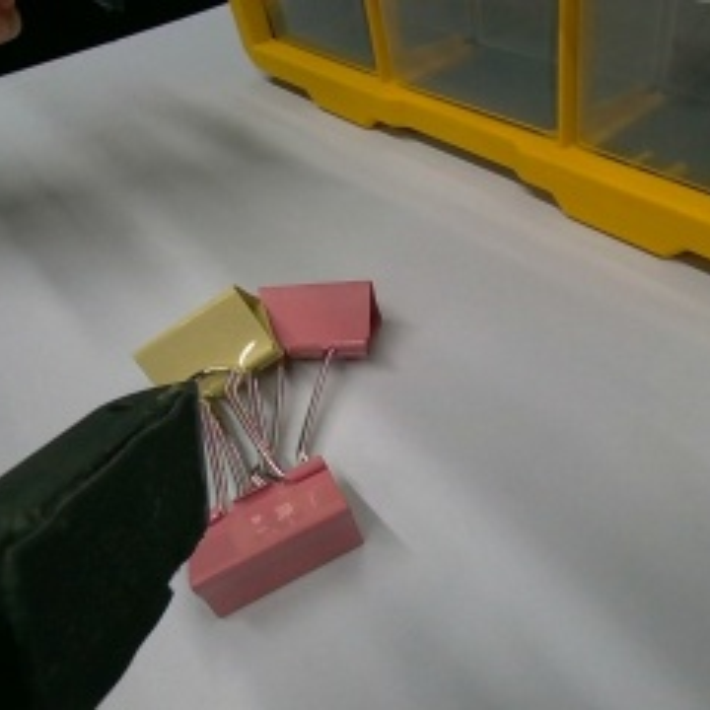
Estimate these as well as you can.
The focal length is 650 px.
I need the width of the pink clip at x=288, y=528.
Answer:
0.025 m.
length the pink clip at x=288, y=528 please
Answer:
0.041 m.
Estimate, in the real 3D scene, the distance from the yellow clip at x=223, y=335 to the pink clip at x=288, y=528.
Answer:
0.076 m.
